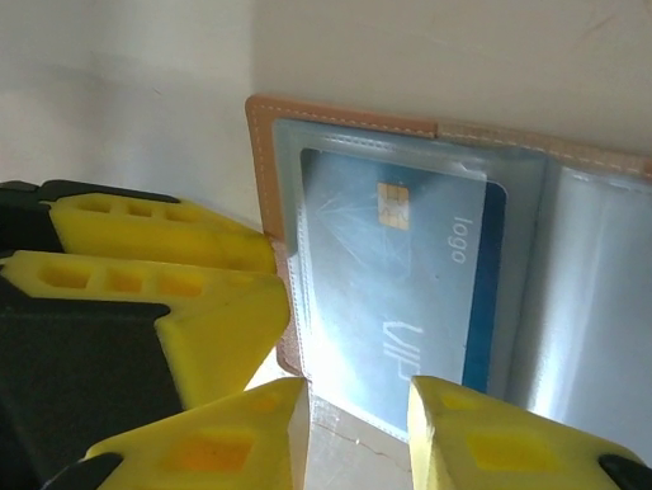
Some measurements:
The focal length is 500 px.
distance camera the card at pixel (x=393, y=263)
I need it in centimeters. 12.2 centimeters
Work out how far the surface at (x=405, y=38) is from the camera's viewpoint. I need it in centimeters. 10.9 centimeters
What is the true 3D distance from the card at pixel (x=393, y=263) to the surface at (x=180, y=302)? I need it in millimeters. 50 millimeters
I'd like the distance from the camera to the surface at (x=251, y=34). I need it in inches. 5.3 inches
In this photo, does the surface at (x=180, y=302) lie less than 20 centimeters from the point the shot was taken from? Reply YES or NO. YES
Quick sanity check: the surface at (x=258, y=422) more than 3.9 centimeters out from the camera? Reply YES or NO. YES
